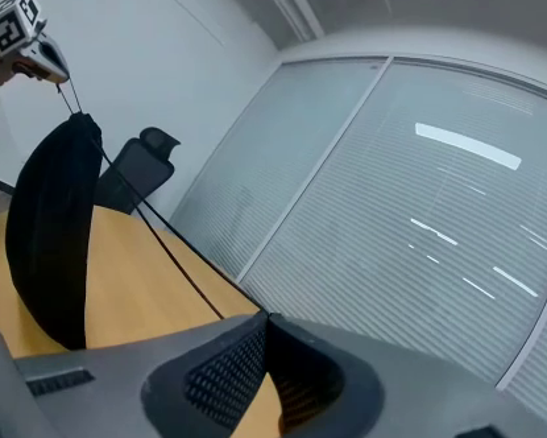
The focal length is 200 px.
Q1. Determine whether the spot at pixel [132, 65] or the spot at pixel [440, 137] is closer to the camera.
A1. the spot at pixel [440, 137]

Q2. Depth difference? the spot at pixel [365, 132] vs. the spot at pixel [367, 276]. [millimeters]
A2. 208mm

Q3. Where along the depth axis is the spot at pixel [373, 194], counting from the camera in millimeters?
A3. 761mm

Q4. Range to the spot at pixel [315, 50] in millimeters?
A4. 1396mm

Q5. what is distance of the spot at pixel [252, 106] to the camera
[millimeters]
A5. 1594mm

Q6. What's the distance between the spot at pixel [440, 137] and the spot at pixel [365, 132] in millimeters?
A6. 348mm

